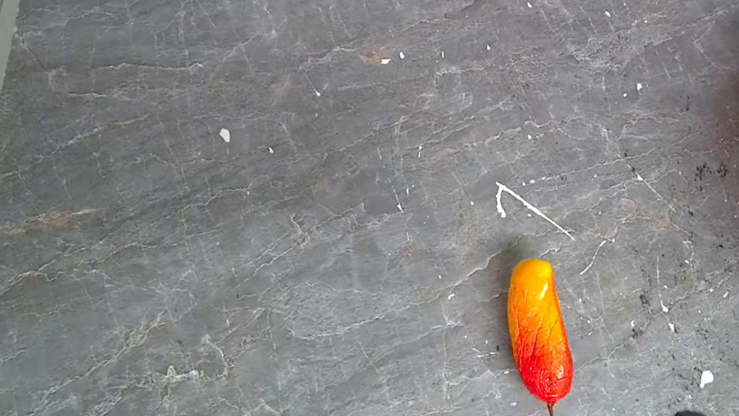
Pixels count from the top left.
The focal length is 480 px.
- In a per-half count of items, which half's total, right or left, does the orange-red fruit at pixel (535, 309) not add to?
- Left
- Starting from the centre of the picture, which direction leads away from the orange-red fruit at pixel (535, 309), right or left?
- Left
